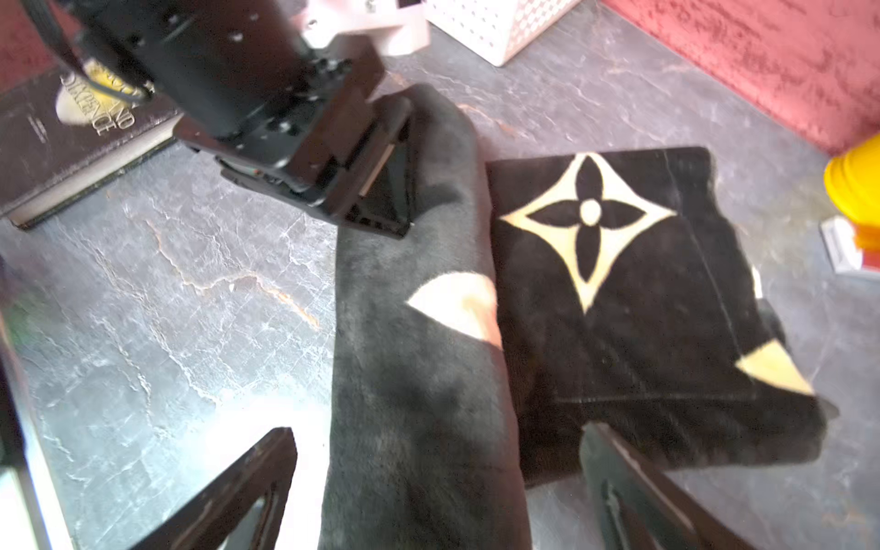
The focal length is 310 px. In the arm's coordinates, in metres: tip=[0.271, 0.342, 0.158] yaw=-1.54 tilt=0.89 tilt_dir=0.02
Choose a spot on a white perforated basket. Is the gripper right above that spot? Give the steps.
White perforated basket: at (493, 25)
Where the gripper would land: (434, 439)
Error right in the picture ~ 0.060 m
Error up in the picture ~ 0.369 m
Picture right, in the arm's axes = (cos(yaw), sin(yaw)) = (cos(-1.54), sin(-1.54)) = (0.031, -1.000)
Picture up, in the arm's axes = (-sin(yaw), cos(yaw)) = (1.000, 0.031)
Move = error right * picture right + error up * picture up = 0.060 * (0.031, -1.000) + 0.369 * (1.000, 0.031) = (0.371, -0.049) m
New position = tip + move = (0.271, 0.342) + (0.371, -0.049) = (0.642, 0.293) m
Distance to move = sqrt(0.371**2 + (-0.049)**2) = 0.374 m
Lined up (within 0.02 m)? 0.374 >= 0.02, so no
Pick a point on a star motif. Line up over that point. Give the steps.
Star motif: at (588, 214)
Where the gripper would land: (434, 439)
Error right in the picture ~ 0.139 m
Error up in the picture ~ 0.169 m
Picture right, in the arm's axes = (cos(yaw), sin(yaw)) = (cos(-1.54), sin(-1.54)) = (0.031, -1.000)
Picture up, in the arm's axes = (-sin(yaw), cos(yaw)) = (1.000, 0.031)
Move = error right * picture right + error up * picture up = 0.139 * (0.031, -1.000) + 0.169 * (1.000, 0.031) = (0.173, -0.134) m
New position = tip + move = (0.271, 0.342) + (0.173, -0.134) = (0.444, 0.208) m
Distance to move = sqrt(0.173**2 + (-0.134)**2) = 0.219 m
Lined up before moving (within 0.02 m)? 0.219 >= 0.02, so no
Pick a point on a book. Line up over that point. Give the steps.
Book: at (74, 136)
Where the gripper would land: (434, 439)
Error right in the picture ~ -0.342 m
Error up in the picture ~ 0.232 m
Picture right, in the arm's axes = (cos(yaw), sin(yaw)) = (cos(-1.54), sin(-1.54)) = (0.031, -1.000)
Picture up, in the arm's axes = (-sin(yaw), cos(yaw)) = (1.000, 0.031)
Move = error right * picture right + error up * picture up = -0.342 * (0.031, -1.000) + 0.232 * (1.000, 0.031) = (0.221, 0.349) m
New position = tip + move = (0.271, 0.342) + (0.221, 0.349) = (0.492, 0.691) m
Distance to move = sqrt(0.221**2 + 0.349**2) = 0.413 m
Lined up before moving (within 0.02 m)? 0.413 >= 0.02, so no
